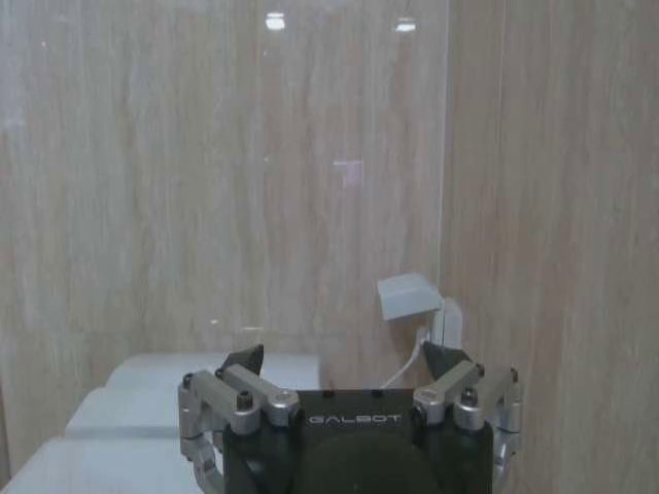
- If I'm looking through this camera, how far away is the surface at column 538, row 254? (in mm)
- 406 mm
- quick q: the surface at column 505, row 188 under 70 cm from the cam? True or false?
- True
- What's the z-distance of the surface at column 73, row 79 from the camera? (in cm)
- 73.2 cm
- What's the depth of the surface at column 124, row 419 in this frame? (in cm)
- 52.1 cm
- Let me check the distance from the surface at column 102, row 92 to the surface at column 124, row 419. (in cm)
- 54.1 cm
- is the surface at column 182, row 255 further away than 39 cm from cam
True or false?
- True
